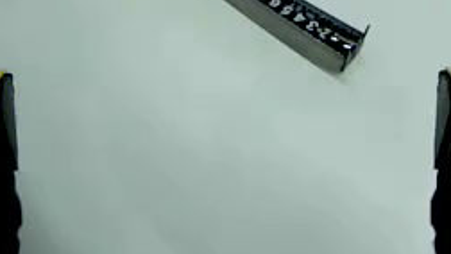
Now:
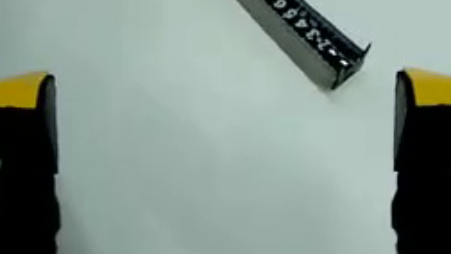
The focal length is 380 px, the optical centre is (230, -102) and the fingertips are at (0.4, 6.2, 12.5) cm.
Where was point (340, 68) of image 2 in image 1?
[346, 52]
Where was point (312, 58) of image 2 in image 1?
[316, 47]
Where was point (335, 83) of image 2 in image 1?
[343, 66]
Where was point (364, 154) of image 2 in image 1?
[372, 133]
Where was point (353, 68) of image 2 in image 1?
[356, 50]
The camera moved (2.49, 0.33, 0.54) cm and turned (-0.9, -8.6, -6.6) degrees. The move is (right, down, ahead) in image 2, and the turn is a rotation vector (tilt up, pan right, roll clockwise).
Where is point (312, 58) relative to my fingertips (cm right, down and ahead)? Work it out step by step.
In image 1: (316, 47)
Lens distortion: significant, but it mostly cancels in the depth
Without the rotation = (316, 47) rotated by (0.9, 8.6, 6.6) degrees = (359, 59)
Parallax in x = 359 - 312 = 47 px
Pixels from centre = 359 - 230 = 129 px
Depth = (focal length · move right - pixels from centre · move ahead) / parallax = (380 · 2.49 - 129 · 0.54) / 47 = (946.2 - 69.66) / 47 = 876.54 / 47 = 18.6 cm
Right of the camera ≈ 4.4 cm
Down from the camera ≈ 8.5 cm
From the fingertips = (right, down, depth) - fingertips = (4.4, 8.5, 18.6) - (0.4, 6.2, 12.5) = (4.0, 2.3, 6.1) cm
Is that point where the fingertips would close? no
